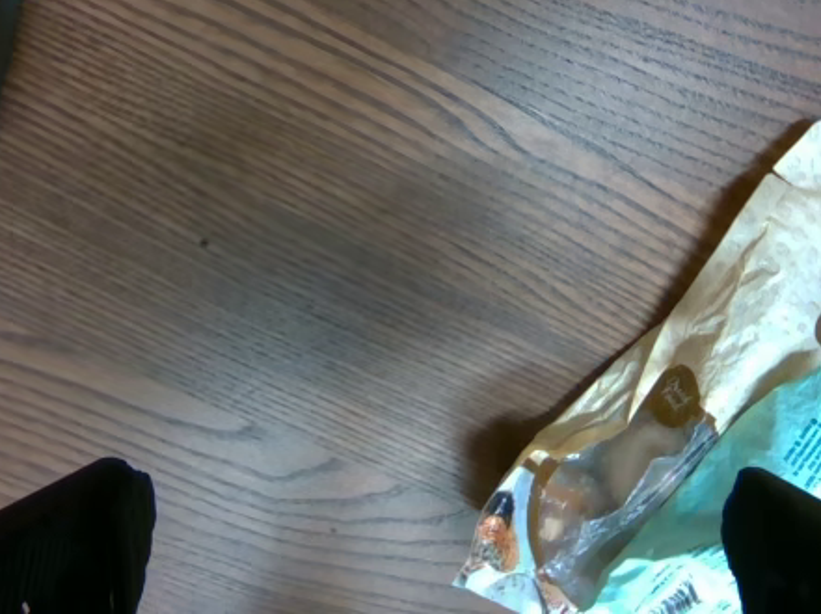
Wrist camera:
the teal pack at (808, 436) distance from lens = 20 cm
the teal pack at (808, 436) lateral position vs fingertips = 13 cm to the right
